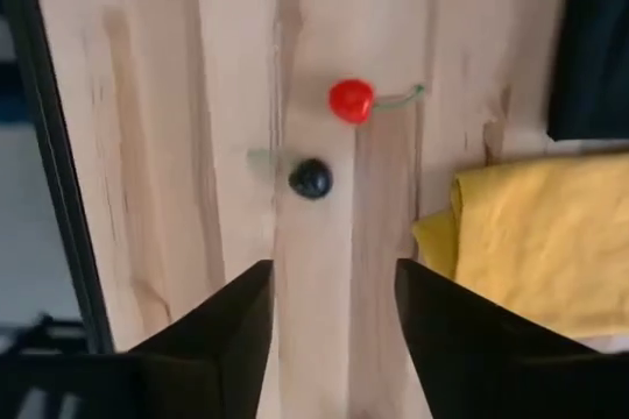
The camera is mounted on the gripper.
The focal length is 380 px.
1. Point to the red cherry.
(350, 99)
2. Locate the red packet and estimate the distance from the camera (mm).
I can't see the red packet here.
